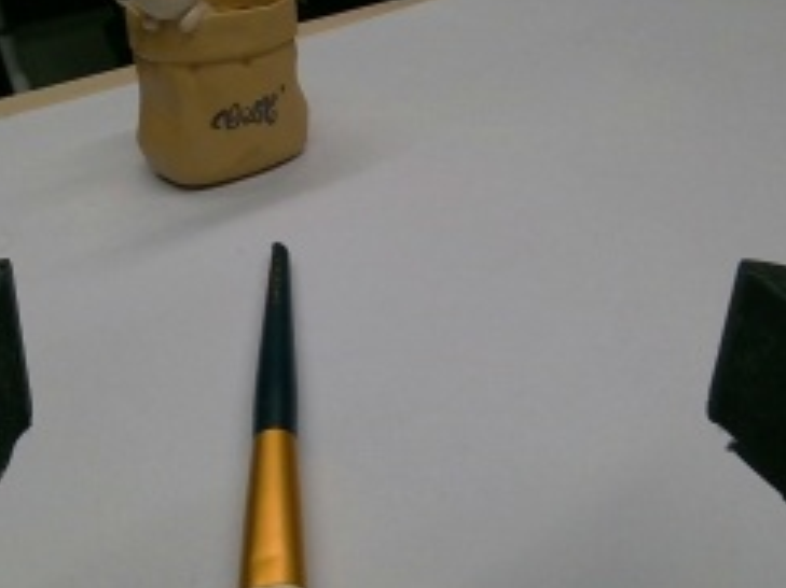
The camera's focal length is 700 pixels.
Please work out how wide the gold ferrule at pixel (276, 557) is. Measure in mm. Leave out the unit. 13
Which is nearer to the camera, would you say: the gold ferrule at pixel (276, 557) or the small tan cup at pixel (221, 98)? gold ferrule
